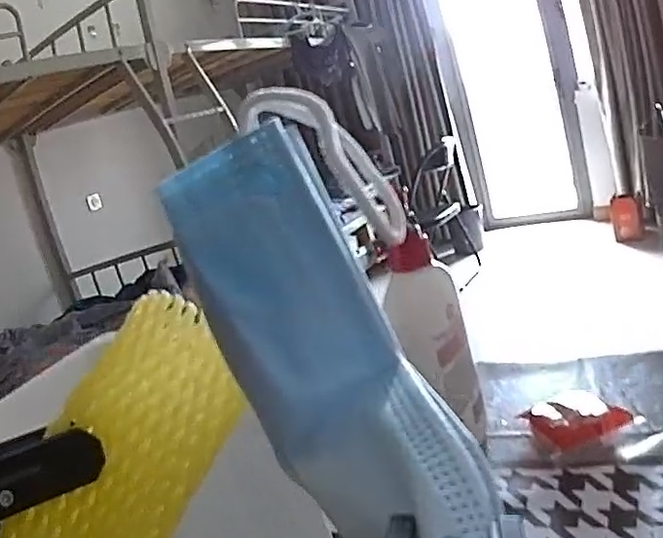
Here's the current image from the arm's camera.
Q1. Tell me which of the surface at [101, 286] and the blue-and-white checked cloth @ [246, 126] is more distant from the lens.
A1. I can't see the blue-and-white checked cloth here.

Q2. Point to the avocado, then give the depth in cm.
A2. I don't see any avocado in this image.

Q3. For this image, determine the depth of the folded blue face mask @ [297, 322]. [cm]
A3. Roughly 12.4 centimeters.

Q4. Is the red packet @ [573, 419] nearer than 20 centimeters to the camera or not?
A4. nope

